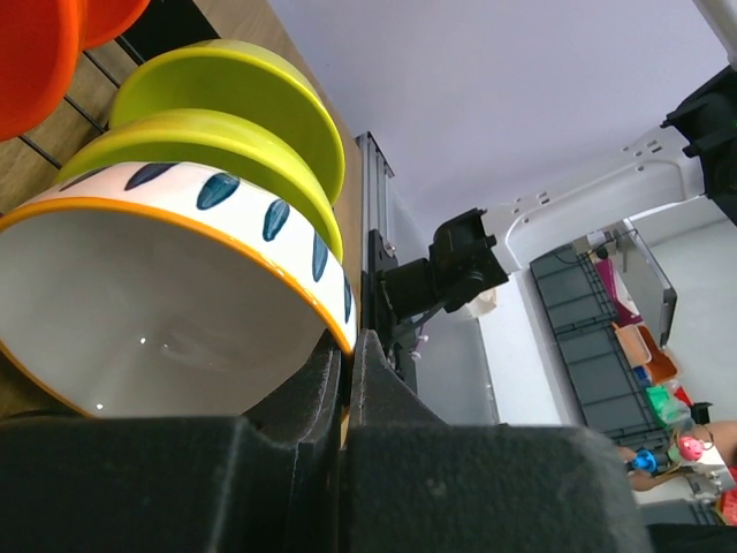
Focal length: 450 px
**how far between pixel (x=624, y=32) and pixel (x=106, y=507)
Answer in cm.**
Somewhere around 77.4 cm.

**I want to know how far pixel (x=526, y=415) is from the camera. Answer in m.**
Maybe 2.296 m.

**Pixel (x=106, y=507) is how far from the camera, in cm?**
It's roughly 3.0 cm from the lens.

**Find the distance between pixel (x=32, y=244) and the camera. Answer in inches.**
5.1 in.

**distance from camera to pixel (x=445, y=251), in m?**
The camera is 0.491 m from pixel (x=445, y=251).

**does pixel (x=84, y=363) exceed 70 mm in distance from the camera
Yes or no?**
yes

